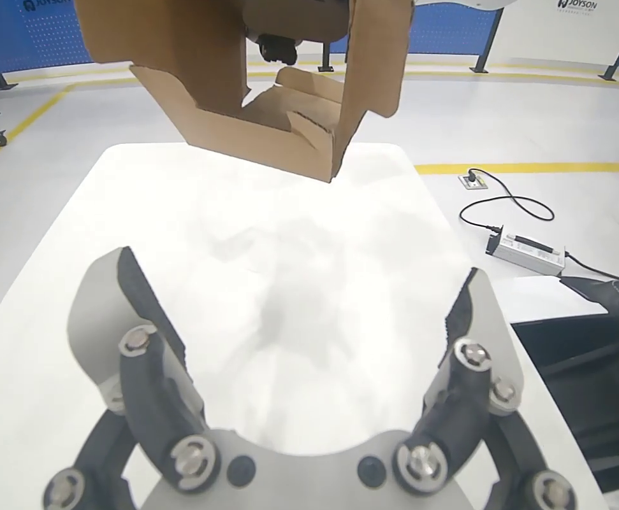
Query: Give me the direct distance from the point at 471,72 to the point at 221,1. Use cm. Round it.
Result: 352 cm.
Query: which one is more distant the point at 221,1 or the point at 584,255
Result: The point at 584,255.
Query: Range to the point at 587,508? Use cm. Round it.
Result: 22 cm.
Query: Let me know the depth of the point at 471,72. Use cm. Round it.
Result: 284 cm.
